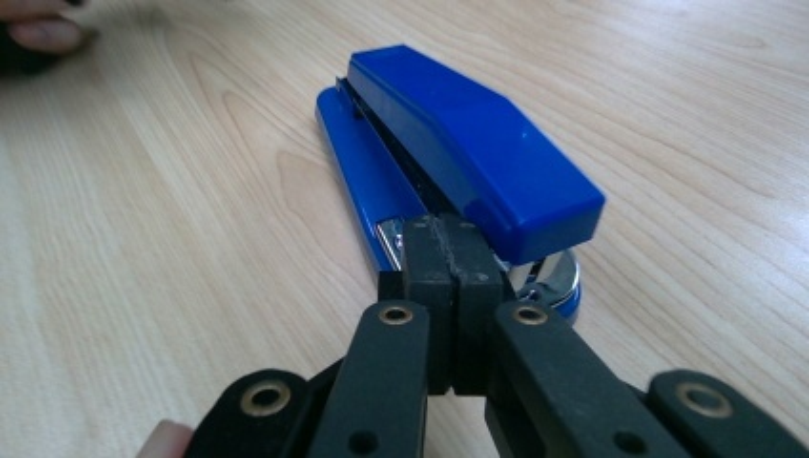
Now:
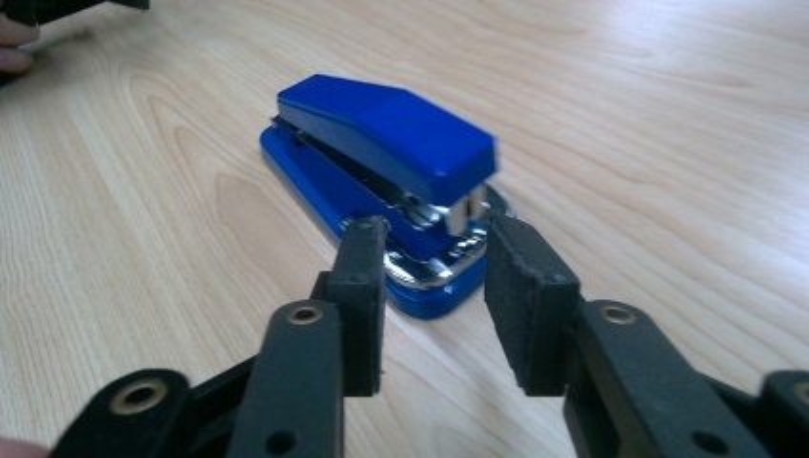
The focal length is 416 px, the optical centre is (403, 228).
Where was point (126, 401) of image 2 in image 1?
on the gripper
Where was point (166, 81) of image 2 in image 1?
[207, 36]
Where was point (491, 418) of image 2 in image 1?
out of view
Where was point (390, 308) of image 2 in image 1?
hidden
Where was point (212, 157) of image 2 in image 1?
[270, 130]
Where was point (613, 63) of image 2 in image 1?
[722, 54]
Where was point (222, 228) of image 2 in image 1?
[290, 216]
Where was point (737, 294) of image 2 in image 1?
out of view
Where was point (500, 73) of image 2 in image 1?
[594, 56]
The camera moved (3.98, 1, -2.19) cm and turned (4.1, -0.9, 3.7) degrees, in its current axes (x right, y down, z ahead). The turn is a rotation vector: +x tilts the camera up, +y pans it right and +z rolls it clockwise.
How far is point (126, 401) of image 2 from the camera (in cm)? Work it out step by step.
In image 1: it moves with the camera, so can't triangulate
Estimated depth ≈ 5.5 cm
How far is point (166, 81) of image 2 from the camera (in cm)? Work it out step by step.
In image 1: (207, 36)
Lens distortion: small
With the camera's turn undone = (207, 36) rotated by (-4.1, 0.9, -3.7) degrees = (210, 84)
Disparity in x = 210 - 166 = 44 px
Pixels from centre = 210 - 403 = -193 px
Depth = (focal length · move right - pixels from centre · move ahead) / disparity = (416 · 3.98 - (-193) · (-2.19)) / 44 = (1655.68 - 422.67) / 44 = 1233.01 / 44 = 28.0 cm
